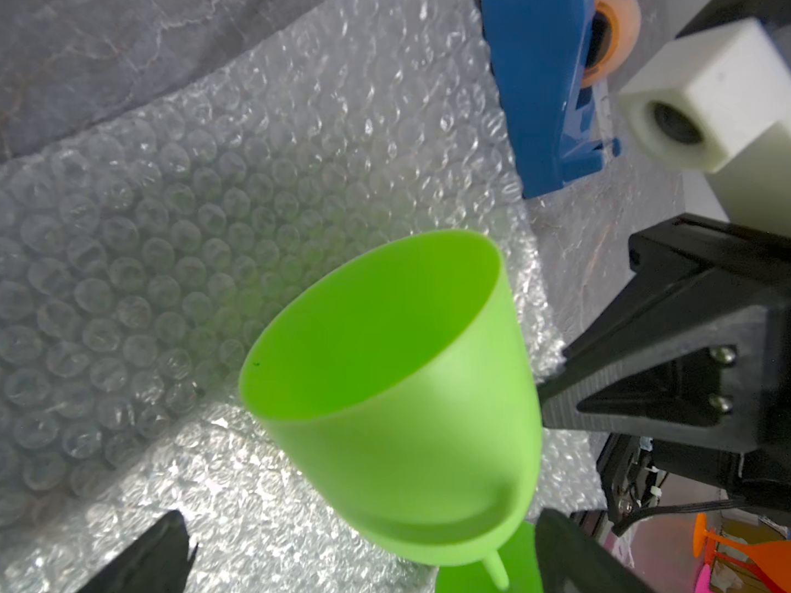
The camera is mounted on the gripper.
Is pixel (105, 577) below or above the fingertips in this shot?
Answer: below
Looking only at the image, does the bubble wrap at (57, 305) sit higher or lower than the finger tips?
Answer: higher
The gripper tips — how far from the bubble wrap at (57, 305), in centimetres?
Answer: 9.8 centimetres
